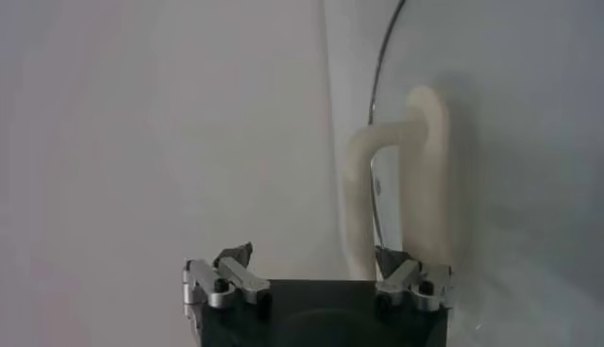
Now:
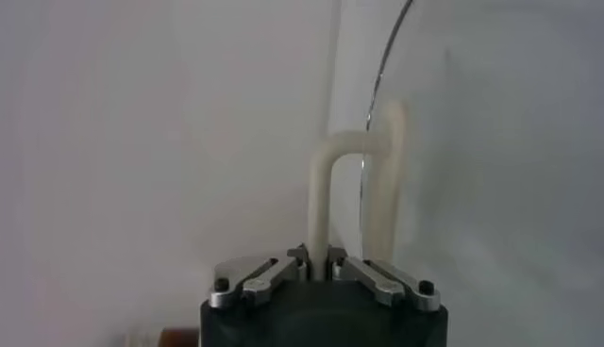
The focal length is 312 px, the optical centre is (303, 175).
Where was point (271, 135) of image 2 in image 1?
[279, 196]
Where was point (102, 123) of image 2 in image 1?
[119, 211]
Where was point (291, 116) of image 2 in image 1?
[295, 175]
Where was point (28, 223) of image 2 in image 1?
[61, 315]
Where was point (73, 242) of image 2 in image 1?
[103, 329]
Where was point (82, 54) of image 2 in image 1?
[96, 152]
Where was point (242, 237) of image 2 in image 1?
hidden
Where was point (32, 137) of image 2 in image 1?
[59, 233]
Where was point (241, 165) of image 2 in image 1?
[254, 230]
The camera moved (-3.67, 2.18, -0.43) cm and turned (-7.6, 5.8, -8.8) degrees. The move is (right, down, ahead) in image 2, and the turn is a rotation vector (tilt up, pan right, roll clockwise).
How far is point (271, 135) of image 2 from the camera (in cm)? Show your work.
In image 1: (279, 196)
Lens distortion: small
Corrected for the turn = (279, 196) rotated by (7.6, -5.8, 8.8) degrees = (247, 148)
Parallax in x = 247 - 271 = -24 px
Pixels from centre = 247 - 303 = -56 px
Depth = (focal length * move right - pixels from centre * move ahead) / parallax = (312 * (-3.67) - (-56) * (-0.43)) / (-24) = (-1145.04 - 24.08) / (-24) = -1169.12 / (-24) = 48.7 cm
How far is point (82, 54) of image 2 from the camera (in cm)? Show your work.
In image 1: (96, 152)
Lens distortion: small
Corrected for the turn = (96, 152) rotated by (7.6, -5.8, 8.8) degrees = (51, 69)
Parallax in x = 51 - 82 = -31 px
Pixels from centre = 51 - 303 = -252 px
Depth = (focal length * move right - pixels from centre * move ahead) / parallax = (312 * (-3.67) - (-252) * (-0.43)) / (-31) = (-1145.04 - 108.36) / (-31) = -1253.4 / (-31) = 40.4 cm
